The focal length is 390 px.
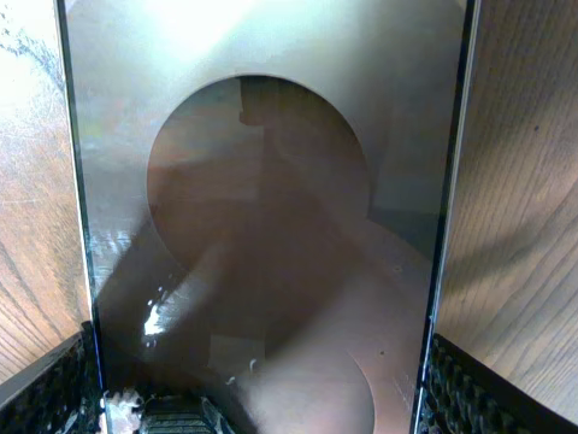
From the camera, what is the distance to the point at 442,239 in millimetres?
211

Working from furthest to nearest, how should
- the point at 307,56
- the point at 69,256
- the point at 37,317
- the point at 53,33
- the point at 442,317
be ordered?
1. the point at 442,317
2. the point at 37,317
3. the point at 69,256
4. the point at 53,33
5. the point at 307,56

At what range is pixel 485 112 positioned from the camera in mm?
160

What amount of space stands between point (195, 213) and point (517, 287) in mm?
245

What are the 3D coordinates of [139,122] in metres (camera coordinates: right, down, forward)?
(-0.028, -0.018, 0.071)

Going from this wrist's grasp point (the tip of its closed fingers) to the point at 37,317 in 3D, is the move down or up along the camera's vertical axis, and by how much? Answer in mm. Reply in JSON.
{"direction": "down", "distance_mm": 23}

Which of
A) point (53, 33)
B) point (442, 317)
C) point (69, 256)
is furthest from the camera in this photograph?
point (442, 317)

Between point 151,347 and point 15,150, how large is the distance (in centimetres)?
11.0

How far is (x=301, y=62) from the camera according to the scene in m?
0.071

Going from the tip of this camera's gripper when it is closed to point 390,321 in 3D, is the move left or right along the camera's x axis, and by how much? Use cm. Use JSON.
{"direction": "right", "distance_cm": 2.7}

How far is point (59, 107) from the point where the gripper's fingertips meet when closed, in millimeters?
112

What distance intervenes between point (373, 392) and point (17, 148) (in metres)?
0.149

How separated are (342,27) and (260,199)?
3.4 centimetres

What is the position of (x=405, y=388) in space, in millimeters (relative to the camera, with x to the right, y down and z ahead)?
(25, 37, 85)

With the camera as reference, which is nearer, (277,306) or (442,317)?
(277,306)

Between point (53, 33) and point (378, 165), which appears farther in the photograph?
point (53, 33)

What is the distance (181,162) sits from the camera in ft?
0.239

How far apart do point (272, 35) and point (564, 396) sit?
19.23 inches

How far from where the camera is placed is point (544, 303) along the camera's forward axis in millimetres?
271

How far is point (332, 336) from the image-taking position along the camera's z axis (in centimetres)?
8.1

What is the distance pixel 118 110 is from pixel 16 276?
16.8cm

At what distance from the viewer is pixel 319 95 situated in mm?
72

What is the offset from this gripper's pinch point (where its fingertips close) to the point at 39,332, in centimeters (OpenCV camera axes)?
(-14.3, 3.5, 12.9)

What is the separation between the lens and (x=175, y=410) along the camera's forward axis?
0.275ft

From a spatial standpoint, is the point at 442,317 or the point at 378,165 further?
the point at 442,317

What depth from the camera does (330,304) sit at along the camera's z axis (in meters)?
0.080

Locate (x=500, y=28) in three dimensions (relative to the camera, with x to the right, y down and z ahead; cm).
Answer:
(7.2, -6.4, 13.7)
